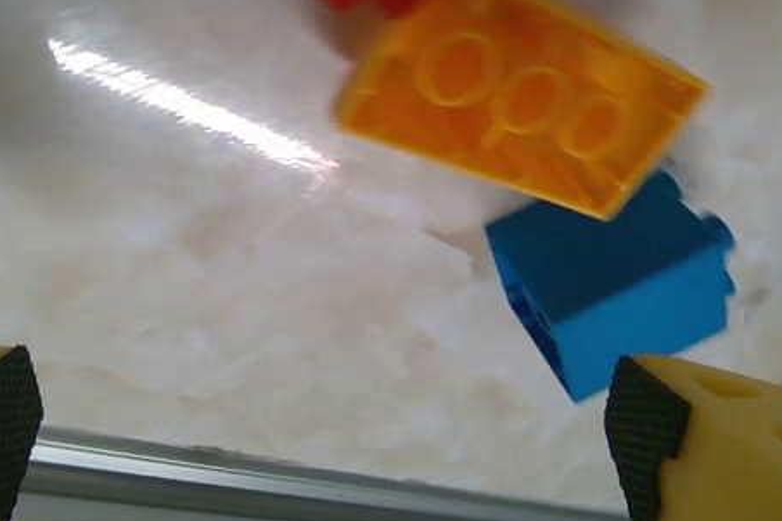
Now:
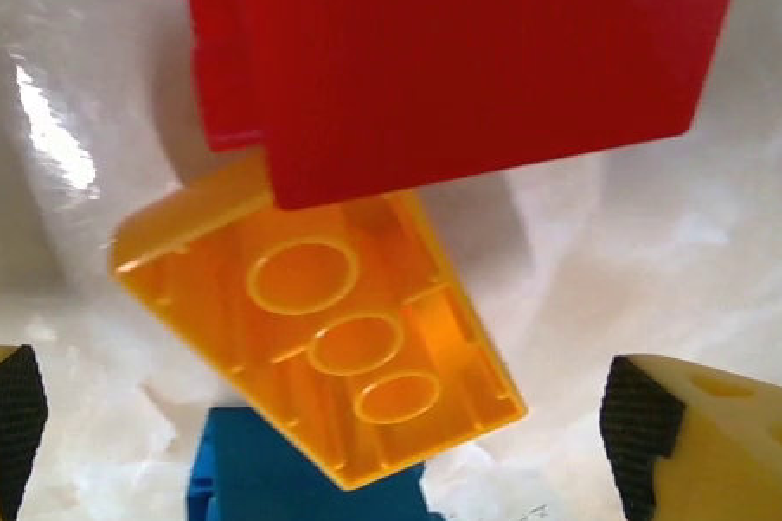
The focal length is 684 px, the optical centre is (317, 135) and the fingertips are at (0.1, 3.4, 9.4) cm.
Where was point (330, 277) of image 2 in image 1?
[481, 61]
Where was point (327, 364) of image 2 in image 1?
[522, 125]
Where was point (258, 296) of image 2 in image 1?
[440, 99]
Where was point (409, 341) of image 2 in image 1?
[575, 80]
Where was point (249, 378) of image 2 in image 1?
[472, 161]
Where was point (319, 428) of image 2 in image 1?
[552, 180]
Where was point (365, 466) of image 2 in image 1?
[608, 194]
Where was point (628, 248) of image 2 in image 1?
out of view
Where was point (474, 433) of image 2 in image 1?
[675, 124]
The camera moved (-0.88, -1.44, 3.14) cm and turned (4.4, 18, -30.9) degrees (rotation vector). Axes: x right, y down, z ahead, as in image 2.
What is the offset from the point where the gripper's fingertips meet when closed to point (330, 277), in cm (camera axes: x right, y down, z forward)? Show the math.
In image 1: (481, 61)
Lens distortion: small
With the camera's turn undone = (481, 61) rotated by (-4.4, -18, 30.9) degrees = (273, 149)
Disparity in y = 149 - 277 = -128 px
Pixels from centre = 149 - 135 = 14 px
Depth = (focal length × move down - pixels from centre × move ahead) / disparity = (684 × (-1.44) - 14 × 3.14) / (-128) = (-984.96 - 43.96) / (-128) = -1028.92 / (-128) = 8.0 cm
Right of the camera = (x - centre x) × depth / focal length = (330 - 317) × 8.0 / 684 = 0.2 cm
Down from the camera = (y - centre y) × depth / focal length = (277 - 135) × 8.0 / 684 = 1.7 cm
From the fingertips = (right, down, depth) - fingertips = (0.2, 1.7, 8.0) - (0.1, 3.4, 9.4) = (0.1, -1.7, -1.4) cm
Between the fingers? no
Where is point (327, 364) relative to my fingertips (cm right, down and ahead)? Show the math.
In image 1: (522, 125)
Lens distortion: small
With the camera's turn undone = (522, 125) rotated by (-4.4, -18, 30.9) degrees = (275, 222)
Disparity in y = 222 - 364 = -142 px
Pixels from centre = 222 - 135 = 87 px
Depth = (focal length × move down - pixels from centre × move ahead) / disparity = (684 × (-1.44) - 87 × 3.14) / (-142) = (-984.96 - 273.18) / (-142) = -1258.14 / (-142) = 8.9 cm
Right of the camera = (x - centre x) × depth / focal length = (327 - 317) × 8.9 / 684 = 0.1 cm
Down from the camera = (y - centre y) × depth / focal length = (364 - 135) × 8.9 / 684 = 3.0 cm
From the fingertips = (right, down, depth) - fingertips = (0.1, 3.0, 8.9) - (0.1, 3.4, 9.4) = (0.0, -0.4, -0.5) cm
Between the fingers? yes
